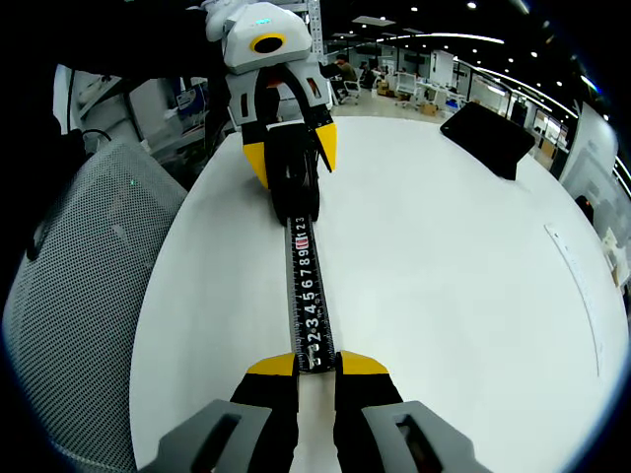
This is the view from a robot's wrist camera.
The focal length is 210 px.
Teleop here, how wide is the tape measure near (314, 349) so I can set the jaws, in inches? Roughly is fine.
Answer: It's about 1 inch across.
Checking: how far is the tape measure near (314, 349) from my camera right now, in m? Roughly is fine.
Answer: About 0.12 meters.
